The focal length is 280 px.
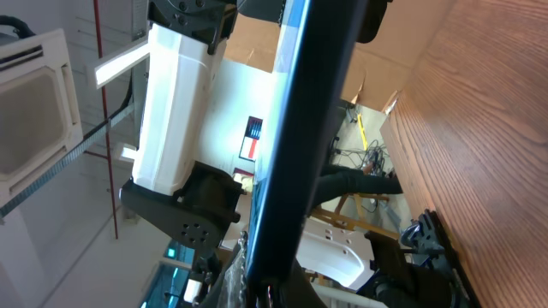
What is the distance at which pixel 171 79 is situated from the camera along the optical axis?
24.9cm

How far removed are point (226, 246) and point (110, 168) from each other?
4.940 meters

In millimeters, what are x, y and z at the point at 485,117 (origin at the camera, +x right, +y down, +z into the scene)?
(357, -59, 458)

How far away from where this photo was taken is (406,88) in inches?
30.17

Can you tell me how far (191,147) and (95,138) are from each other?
4182 millimetres

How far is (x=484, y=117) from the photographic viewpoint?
46.0 centimetres

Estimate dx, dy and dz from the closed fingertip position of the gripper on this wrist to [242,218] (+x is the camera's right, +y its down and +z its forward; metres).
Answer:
(-0.036, 0.049, 0.257)

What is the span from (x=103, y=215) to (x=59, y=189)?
1.279m

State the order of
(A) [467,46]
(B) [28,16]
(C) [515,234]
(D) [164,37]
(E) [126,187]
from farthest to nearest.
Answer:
1. (B) [28,16]
2. (A) [467,46]
3. (C) [515,234]
4. (E) [126,187]
5. (D) [164,37]

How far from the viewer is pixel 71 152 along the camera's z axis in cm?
346.3

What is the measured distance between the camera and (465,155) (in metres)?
0.477

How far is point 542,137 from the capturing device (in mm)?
358

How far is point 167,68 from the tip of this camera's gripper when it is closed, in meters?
0.206

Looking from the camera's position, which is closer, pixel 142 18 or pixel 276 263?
pixel 276 263

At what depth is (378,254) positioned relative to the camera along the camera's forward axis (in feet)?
1.253

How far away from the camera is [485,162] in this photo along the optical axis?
16.93 inches

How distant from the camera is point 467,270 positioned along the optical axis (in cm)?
40.3

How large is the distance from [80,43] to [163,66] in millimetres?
4083

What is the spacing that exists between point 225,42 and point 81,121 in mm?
4427

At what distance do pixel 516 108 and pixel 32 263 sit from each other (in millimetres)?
4825

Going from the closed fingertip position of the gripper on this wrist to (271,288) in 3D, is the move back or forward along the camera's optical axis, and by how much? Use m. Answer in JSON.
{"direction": "back", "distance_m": 0.028}

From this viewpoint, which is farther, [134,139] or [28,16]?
[134,139]

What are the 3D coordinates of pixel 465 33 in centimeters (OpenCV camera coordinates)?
(41.3, -25.4, 58.6)

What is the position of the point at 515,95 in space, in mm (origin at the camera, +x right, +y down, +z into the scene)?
(369, -87, 415)

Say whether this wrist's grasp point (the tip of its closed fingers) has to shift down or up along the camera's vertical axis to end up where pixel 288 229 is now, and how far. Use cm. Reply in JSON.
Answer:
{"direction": "up", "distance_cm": 1.7}

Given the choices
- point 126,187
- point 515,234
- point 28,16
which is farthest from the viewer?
point 28,16

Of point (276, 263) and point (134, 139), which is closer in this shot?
point (276, 263)
